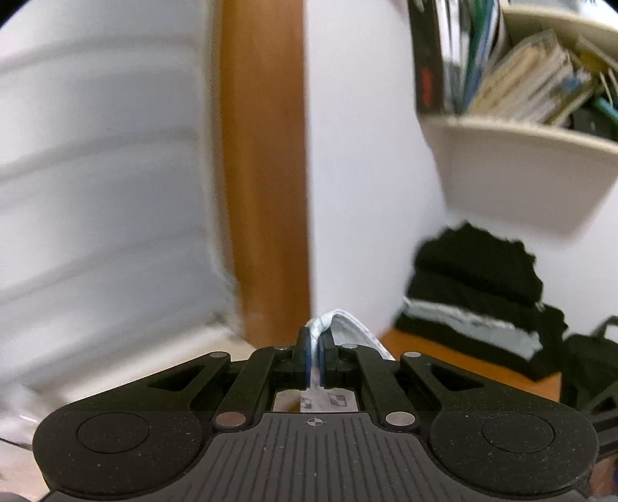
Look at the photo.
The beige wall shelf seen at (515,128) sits 18 inches from the camera.
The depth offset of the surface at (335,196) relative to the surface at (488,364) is -4 inches.
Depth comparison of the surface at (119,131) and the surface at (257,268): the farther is the surface at (257,268).
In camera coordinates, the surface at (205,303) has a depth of 15 inches.
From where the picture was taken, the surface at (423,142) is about 24 inches away.
